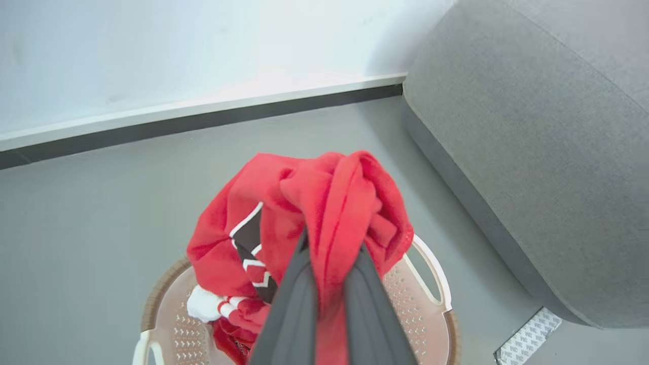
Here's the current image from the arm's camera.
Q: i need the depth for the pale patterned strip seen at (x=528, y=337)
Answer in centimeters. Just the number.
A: 41.6
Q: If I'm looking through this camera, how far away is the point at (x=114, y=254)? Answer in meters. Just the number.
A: 0.377
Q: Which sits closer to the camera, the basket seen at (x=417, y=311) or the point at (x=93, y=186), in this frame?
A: basket seen at (x=417, y=311)
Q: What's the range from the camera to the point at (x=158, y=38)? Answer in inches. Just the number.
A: 14.5
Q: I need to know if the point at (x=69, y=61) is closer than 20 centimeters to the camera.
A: nope
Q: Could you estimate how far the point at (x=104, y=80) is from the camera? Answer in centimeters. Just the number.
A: 38.1
